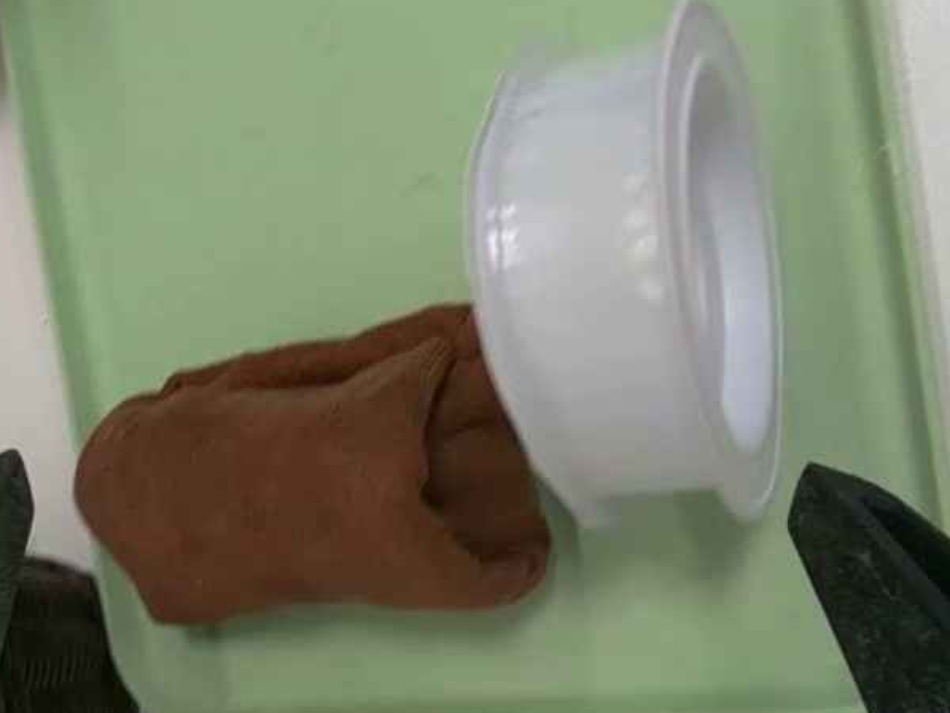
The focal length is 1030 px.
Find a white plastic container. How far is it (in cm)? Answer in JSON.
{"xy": [621, 210], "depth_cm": 17.3}
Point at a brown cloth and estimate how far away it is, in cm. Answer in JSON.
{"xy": [311, 478], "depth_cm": 24.8}
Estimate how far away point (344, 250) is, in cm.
30.7
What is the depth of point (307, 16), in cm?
30.2
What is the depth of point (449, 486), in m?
0.254
